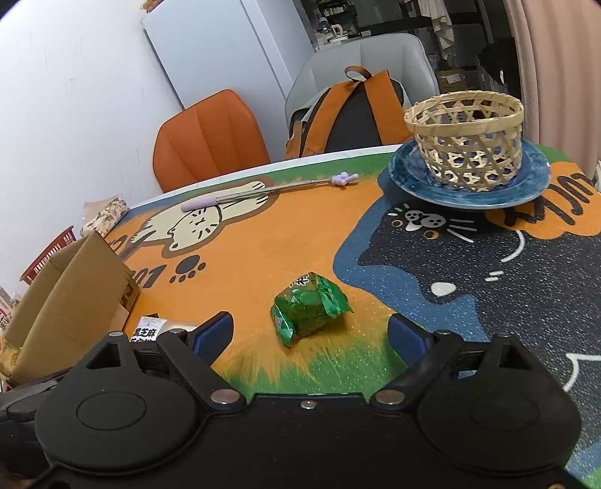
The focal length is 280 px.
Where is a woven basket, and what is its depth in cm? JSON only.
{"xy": [468, 134], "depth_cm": 16.7}
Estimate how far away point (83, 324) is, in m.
0.204
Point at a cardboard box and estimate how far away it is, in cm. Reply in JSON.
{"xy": [82, 296], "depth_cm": 21.4}
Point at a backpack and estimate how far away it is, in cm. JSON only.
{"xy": [355, 114], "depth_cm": 59.5}
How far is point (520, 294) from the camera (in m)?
0.146
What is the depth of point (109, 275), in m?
0.258
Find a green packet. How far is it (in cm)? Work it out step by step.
Pixel: (311, 301)
Opposite edges: (273, 324), (338, 287)
Apparent size = sqrt((338 - 273)^2 + (324 - 287)^2) = 75 px
Real size: about 4.9 cm
Distance = focal length * real size / apparent size = 280 * 4.9 / 75 = 18.3 cm
